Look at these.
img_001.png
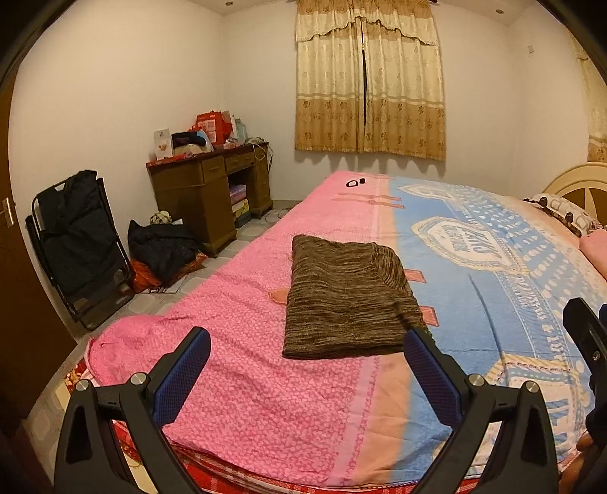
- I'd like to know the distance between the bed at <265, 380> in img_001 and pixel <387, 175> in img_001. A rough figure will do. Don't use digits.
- one hundred thirty-nine centimetres
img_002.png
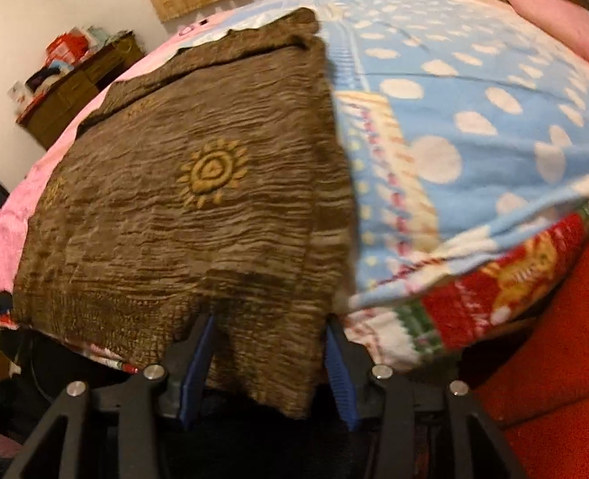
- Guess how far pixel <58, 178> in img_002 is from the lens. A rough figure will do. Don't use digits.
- twenty-five centimetres
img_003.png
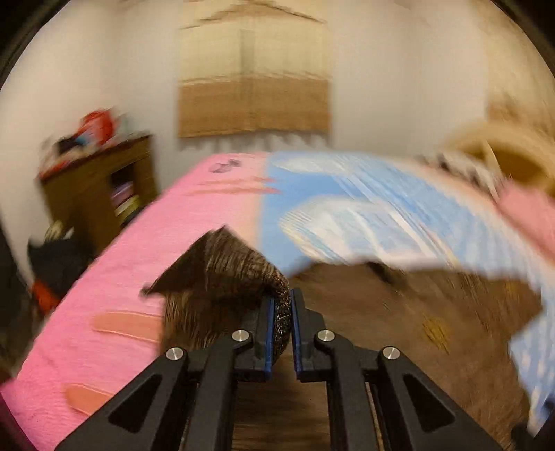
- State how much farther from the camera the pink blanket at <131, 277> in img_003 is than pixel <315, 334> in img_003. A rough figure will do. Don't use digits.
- twenty centimetres
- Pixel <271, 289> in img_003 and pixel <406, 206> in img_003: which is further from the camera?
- pixel <406, 206> in img_003
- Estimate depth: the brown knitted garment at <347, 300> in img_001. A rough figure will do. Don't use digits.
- thirty-two centimetres
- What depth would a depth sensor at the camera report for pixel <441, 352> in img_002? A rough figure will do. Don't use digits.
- nine centimetres
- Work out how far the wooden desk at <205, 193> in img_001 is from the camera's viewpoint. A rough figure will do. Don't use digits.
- one hundred fifty-six centimetres
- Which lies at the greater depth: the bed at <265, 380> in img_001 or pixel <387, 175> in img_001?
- pixel <387, 175> in img_001
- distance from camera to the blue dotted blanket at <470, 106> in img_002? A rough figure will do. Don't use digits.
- fourteen centimetres
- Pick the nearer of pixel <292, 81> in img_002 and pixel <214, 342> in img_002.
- pixel <214, 342> in img_002
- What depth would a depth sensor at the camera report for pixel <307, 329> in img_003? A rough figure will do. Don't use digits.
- eight centimetres
